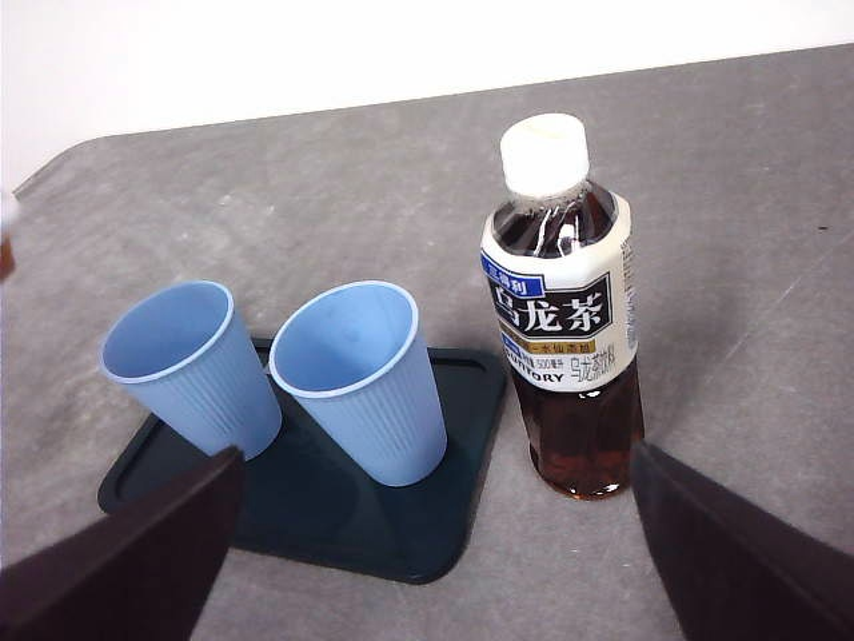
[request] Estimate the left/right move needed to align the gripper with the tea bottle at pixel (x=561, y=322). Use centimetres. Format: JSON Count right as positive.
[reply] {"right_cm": 4.8}
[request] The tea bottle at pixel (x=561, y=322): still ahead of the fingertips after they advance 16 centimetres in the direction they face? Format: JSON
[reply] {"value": false}
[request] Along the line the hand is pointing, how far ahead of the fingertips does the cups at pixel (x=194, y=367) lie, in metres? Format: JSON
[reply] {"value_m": 0.203}
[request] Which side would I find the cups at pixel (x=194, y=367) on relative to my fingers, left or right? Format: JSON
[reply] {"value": "left"}
